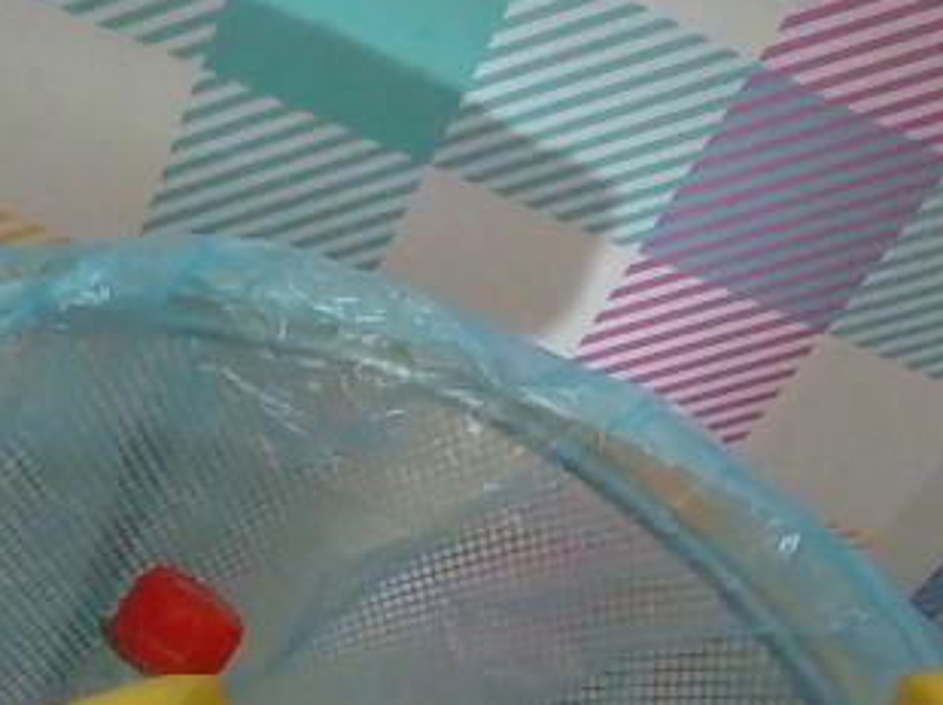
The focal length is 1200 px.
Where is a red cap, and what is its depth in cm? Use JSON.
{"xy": [174, 627], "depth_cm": 28.7}
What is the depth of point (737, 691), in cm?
27.8
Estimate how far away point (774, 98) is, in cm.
43.0
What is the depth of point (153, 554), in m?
0.294
